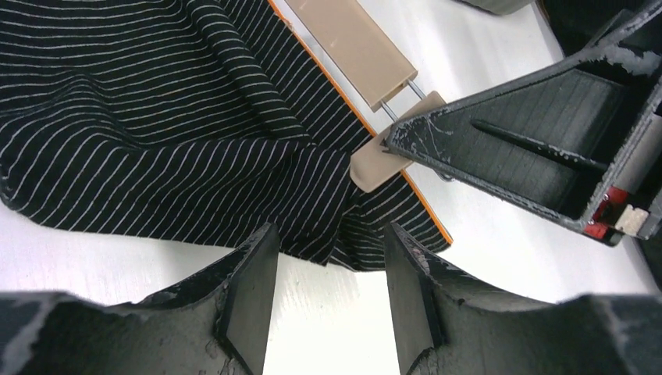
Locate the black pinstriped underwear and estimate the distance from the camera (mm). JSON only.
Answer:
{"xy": [155, 133], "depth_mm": 180}

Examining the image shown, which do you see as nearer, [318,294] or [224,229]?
[224,229]

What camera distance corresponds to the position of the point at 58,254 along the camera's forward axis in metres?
0.154

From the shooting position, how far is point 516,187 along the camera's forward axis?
13.5 centimetres

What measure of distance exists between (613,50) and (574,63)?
0.011 meters

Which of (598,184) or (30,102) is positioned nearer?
(598,184)

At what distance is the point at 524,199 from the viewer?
0.128 metres

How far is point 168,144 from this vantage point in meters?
0.183

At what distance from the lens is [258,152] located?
6.53 inches

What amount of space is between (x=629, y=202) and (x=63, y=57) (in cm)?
25.9

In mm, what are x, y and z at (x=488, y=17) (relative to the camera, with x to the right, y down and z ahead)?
(168, -189, 370)

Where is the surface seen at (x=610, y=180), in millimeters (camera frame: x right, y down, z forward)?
(96, -3, 116)

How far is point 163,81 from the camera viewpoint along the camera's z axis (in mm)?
188

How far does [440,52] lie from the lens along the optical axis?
0.317 metres

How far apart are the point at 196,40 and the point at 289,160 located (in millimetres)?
95

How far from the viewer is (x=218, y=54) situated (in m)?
0.187

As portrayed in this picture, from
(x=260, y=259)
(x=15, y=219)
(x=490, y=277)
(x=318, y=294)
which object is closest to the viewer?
(x=260, y=259)

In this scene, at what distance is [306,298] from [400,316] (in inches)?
4.06
